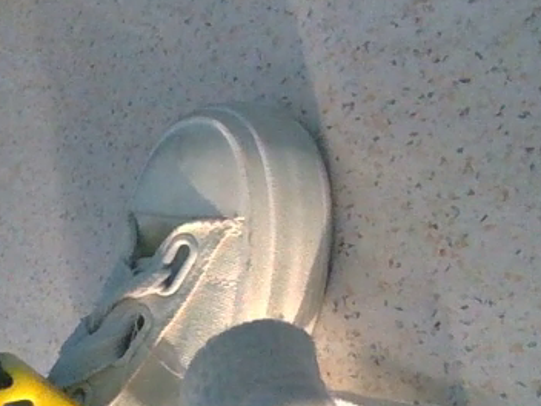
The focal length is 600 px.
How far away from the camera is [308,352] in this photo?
10.4 centimetres

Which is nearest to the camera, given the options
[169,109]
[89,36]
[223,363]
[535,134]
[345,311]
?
[223,363]

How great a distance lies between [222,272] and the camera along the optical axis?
213 millimetres

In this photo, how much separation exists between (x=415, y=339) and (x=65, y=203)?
9.90 inches

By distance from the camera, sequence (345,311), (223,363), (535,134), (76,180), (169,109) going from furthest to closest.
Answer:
(76,180), (169,109), (345,311), (535,134), (223,363)

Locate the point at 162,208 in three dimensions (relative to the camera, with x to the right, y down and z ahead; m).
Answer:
(-0.043, 0.002, 0.235)

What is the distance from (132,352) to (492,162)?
0.450 ft

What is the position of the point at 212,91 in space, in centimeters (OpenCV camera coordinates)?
(-3.0, -5.5, 30.9)

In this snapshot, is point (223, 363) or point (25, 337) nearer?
point (223, 363)

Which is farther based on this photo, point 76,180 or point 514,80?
point 76,180

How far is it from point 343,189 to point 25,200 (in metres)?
0.266

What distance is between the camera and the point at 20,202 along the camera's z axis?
419mm

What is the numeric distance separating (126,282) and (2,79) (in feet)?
1.102

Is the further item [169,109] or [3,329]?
[3,329]

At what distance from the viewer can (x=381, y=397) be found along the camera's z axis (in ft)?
0.701

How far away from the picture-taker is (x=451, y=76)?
0.748 feet

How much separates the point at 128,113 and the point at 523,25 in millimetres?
215

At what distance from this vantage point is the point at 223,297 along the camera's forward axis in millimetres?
212

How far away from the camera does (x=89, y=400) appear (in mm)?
200

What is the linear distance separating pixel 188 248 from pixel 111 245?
135 millimetres

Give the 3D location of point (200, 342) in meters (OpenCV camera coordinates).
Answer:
(-0.025, 0.049, 0.209)

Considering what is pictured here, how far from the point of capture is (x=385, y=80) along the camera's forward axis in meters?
0.245

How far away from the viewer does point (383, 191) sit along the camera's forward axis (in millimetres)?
234
